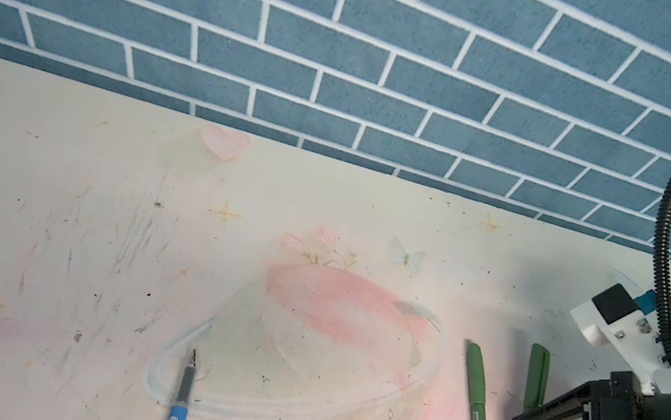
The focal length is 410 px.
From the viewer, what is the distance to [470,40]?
1.403 feet

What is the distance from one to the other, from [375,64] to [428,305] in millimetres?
235

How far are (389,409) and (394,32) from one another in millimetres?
327

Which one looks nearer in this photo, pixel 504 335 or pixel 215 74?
pixel 504 335

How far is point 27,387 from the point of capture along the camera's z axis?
0.274m

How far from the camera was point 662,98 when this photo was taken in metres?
0.457

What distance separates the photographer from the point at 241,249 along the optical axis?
396 millimetres

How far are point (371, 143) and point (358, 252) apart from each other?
0.139 meters

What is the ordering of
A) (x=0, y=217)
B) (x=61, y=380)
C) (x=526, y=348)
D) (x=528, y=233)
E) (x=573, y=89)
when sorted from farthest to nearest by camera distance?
(x=528, y=233), (x=573, y=89), (x=526, y=348), (x=0, y=217), (x=61, y=380)

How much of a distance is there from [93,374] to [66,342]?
31mm

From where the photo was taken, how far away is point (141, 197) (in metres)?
0.400

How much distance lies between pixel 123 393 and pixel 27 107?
0.944ft

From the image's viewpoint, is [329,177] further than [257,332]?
Yes

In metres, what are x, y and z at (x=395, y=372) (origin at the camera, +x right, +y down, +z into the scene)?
(0.056, 0.142, 0.363)

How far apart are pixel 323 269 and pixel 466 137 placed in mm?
230

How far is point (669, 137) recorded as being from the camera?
488 millimetres

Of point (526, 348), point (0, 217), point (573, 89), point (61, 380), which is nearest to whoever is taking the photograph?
point (61, 380)

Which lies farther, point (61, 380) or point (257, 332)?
point (257, 332)

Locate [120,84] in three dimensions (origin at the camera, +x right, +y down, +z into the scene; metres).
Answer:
(-0.229, -0.119, 0.478)

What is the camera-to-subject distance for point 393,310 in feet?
1.328

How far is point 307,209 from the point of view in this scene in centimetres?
45.4

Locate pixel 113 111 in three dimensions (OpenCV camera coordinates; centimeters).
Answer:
(-22.8, -8.9, 45.5)

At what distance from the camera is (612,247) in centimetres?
58.9
